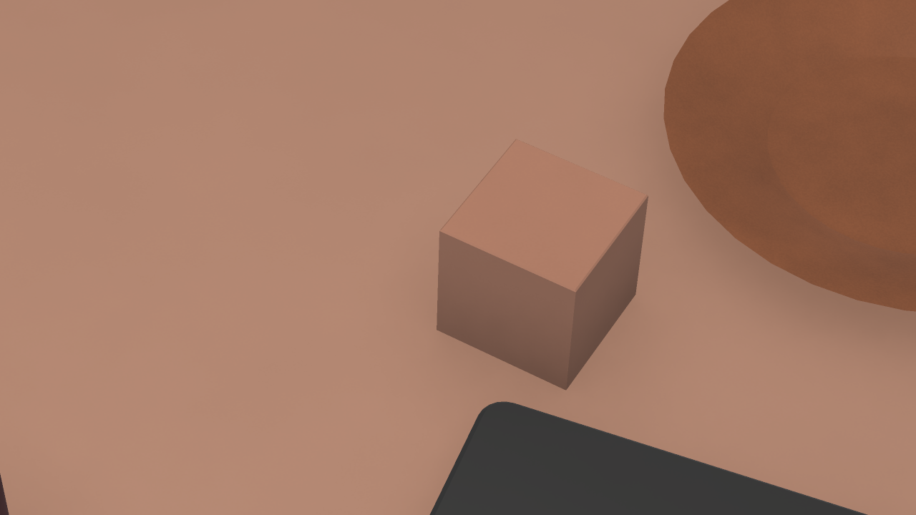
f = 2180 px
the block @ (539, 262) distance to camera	70.3 cm
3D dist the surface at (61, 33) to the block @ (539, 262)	24.7 cm
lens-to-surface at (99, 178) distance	79.4 cm
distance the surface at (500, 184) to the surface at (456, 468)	9.8 cm
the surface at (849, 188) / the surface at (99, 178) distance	27.3 cm
